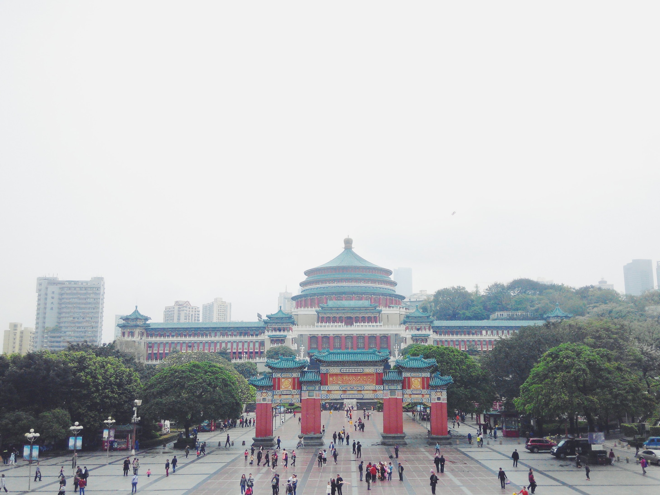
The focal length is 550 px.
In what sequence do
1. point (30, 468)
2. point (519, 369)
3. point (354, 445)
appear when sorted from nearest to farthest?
point (30, 468) < point (354, 445) < point (519, 369)

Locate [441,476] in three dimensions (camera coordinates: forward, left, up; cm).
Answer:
(3438, -702, -1442)

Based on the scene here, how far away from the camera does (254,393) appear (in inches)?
2564

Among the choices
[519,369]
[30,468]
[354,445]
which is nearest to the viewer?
[30,468]

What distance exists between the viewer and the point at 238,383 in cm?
5721

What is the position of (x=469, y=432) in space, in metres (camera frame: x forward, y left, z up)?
(53.58, -13.71, -18.20)

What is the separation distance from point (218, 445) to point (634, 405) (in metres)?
34.4

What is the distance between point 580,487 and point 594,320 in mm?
40153

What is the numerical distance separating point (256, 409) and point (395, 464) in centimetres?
1767

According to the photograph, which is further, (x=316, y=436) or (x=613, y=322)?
(x=613, y=322)

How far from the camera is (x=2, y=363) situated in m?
46.7

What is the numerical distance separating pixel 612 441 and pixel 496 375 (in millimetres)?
12078

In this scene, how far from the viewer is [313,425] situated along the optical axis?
48146mm

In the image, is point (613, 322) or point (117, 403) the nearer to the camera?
point (117, 403)

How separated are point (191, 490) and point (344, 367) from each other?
20037 mm

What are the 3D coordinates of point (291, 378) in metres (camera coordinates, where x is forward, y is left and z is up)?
(49.61, 3.49, -11.84)

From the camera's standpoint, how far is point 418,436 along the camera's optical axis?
5203cm

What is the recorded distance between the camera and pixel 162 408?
1835 inches

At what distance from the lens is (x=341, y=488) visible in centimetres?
3061

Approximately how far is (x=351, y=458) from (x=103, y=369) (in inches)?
929

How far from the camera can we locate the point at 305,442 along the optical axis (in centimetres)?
4632

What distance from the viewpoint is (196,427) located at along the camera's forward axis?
5126cm
